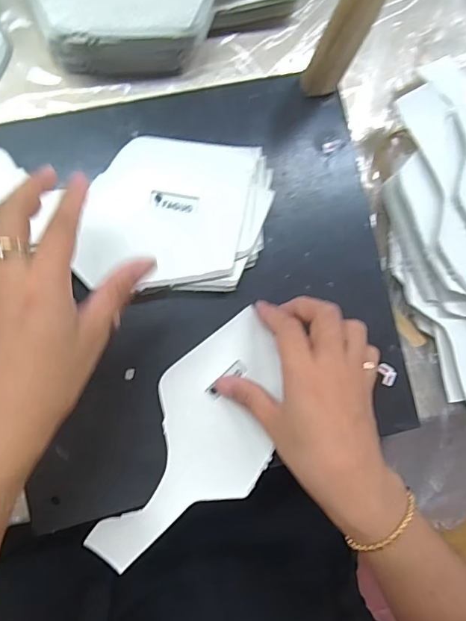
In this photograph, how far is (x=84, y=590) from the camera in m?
0.37

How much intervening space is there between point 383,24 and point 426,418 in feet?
1.12

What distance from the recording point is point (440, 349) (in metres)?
0.39

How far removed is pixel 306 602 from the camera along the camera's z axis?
385mm

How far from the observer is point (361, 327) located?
1.074ft

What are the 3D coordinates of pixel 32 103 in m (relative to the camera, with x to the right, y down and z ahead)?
(-0.159, -0.162, 0.371)

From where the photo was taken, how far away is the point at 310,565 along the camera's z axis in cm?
40.4

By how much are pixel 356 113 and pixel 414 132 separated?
0.06 metres

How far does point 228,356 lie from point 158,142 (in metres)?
0.17

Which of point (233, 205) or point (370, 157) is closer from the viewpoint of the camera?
point (233, 205)

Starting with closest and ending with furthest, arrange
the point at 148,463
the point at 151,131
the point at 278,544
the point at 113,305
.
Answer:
the point at 113,305, the point at 148,463, the point at 151,131, the point at 278,544

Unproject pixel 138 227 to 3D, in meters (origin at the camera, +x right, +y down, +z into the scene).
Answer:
(-0.068, -0.058, 0.331)

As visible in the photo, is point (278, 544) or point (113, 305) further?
point (278, 544)

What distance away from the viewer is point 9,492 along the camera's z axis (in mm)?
240

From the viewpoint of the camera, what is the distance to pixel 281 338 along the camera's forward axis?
317 millimetres

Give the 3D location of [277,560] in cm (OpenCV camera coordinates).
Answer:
(3.9, 22.4, 39.3)

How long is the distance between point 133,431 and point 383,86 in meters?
0.36

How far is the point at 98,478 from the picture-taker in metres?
0.32

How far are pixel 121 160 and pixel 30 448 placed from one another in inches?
8.14

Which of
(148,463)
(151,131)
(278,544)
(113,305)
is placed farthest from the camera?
(278,544)

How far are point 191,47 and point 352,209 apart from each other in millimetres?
176

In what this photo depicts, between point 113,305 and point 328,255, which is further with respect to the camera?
point 328,255

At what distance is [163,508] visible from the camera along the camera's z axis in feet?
1.07
